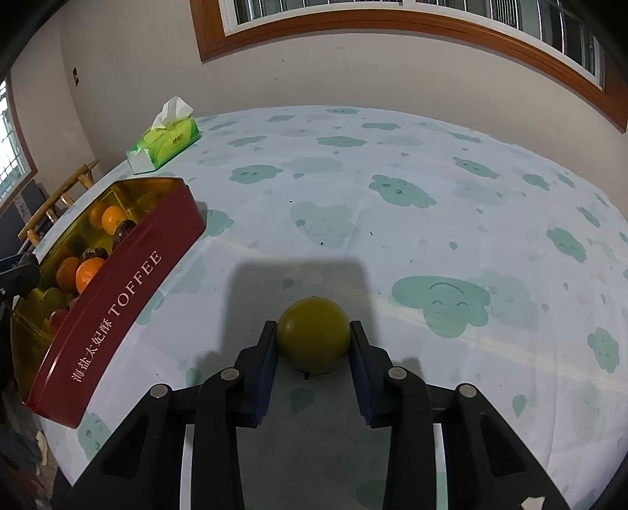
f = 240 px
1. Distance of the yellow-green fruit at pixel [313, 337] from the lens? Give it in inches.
It's roughly 3.8in from the lens.
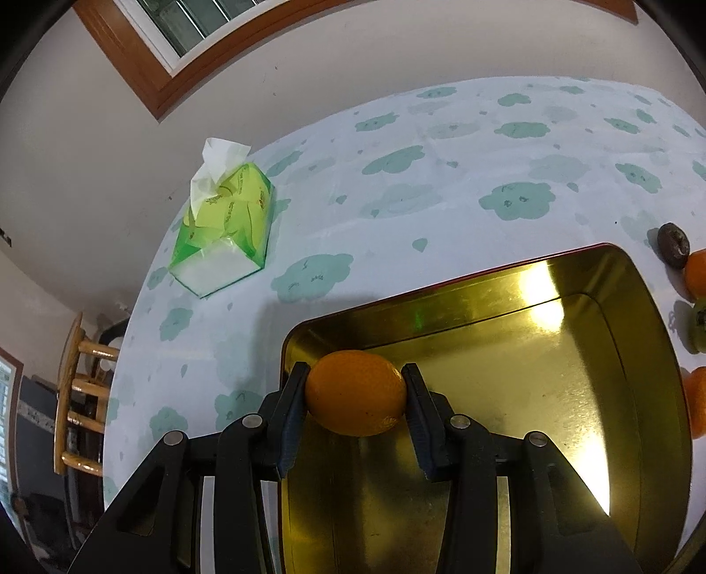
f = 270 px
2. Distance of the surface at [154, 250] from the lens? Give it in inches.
It's roughly 36.8in from the lens.
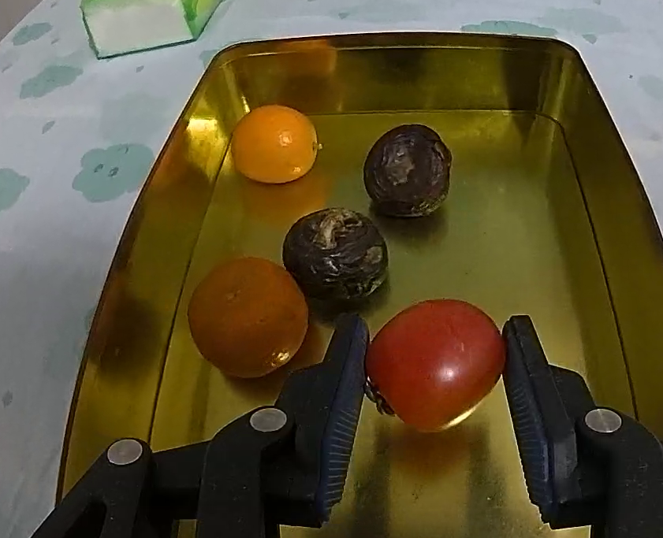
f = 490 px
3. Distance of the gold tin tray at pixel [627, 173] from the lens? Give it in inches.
It's roughly 5.7in from the lens.
